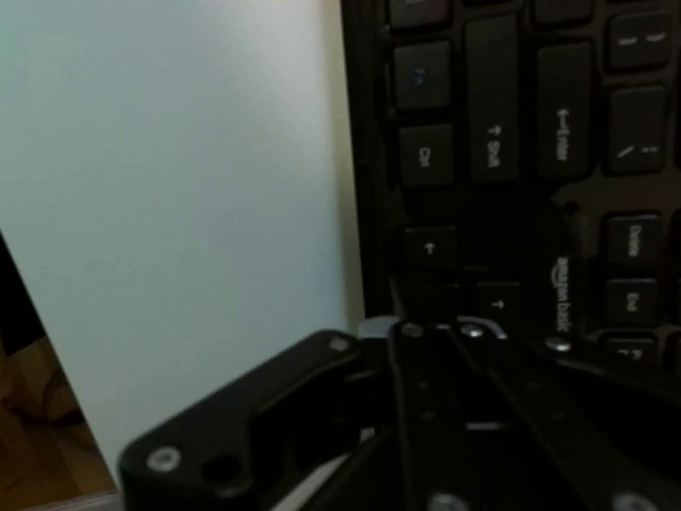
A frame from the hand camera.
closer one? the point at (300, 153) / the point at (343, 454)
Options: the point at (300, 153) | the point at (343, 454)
the point at (343, 454)
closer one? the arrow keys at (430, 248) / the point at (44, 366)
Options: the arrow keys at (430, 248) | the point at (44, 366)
the arrow keys at (430, 248)
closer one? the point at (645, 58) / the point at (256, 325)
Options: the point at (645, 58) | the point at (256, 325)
the point at (645, 58)
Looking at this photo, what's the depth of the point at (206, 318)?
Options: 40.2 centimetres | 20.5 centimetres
20.5 centimetres
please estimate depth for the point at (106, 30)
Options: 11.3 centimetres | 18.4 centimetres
18.4 centimetres
